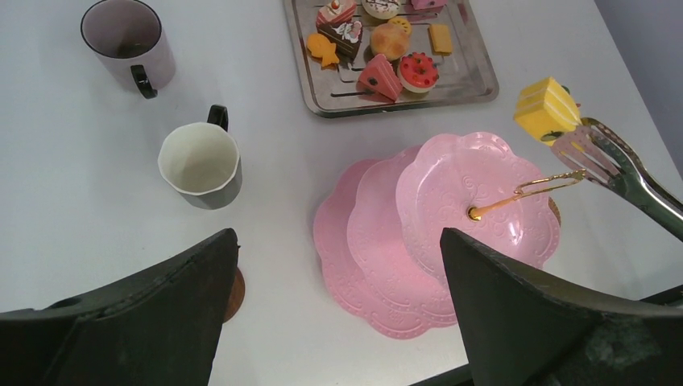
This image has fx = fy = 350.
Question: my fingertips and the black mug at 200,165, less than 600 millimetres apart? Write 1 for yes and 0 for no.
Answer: 1

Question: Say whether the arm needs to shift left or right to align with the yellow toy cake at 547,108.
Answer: Right.

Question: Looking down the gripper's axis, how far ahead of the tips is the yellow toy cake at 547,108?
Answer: 134 millimetres.

